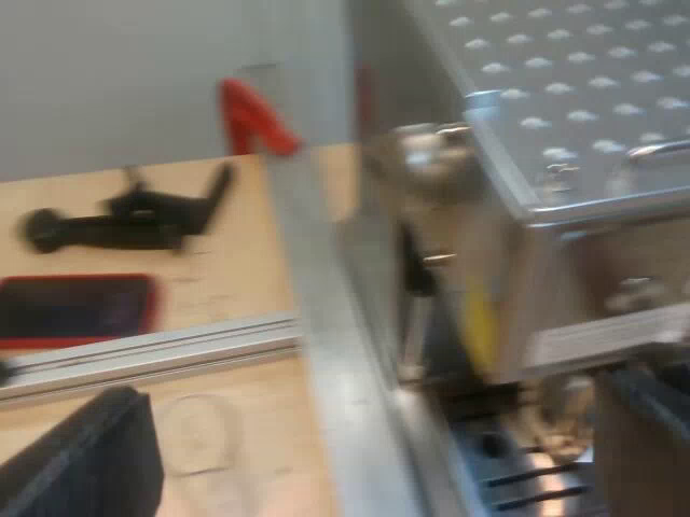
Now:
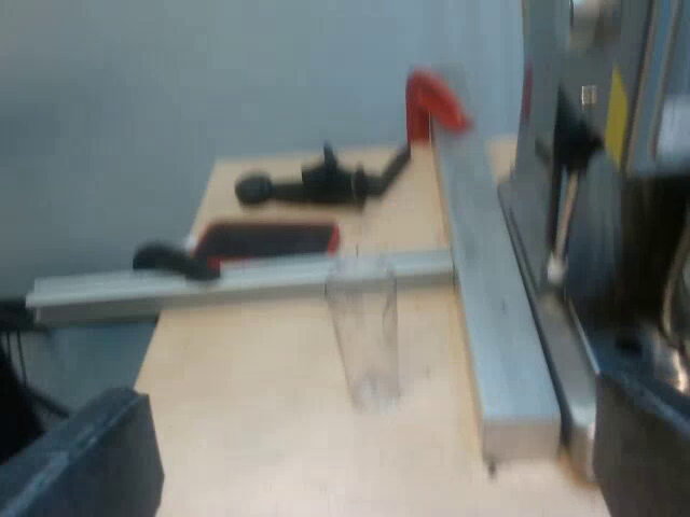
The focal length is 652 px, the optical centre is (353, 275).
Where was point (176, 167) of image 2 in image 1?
out of view
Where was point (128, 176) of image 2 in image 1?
out of view
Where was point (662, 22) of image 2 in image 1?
[535, 270]
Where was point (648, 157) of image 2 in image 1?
[515, 375]
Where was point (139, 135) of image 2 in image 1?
out of view
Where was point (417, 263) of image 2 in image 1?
[259, 334]
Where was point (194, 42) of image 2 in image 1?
out of view
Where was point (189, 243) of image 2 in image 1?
out of view
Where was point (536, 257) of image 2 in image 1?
[388, 344]
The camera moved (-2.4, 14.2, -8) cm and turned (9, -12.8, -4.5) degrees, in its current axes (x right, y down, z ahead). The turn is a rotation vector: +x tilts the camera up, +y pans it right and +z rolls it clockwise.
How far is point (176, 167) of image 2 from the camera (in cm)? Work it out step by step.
Match in image 1: out of view, so can't triangulate
Estimated depth ≈ 106.0 cm
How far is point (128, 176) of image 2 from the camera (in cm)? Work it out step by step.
Match in image 1: out of view, so can't triangulate
Estimated depth ≈ 108.1 cm
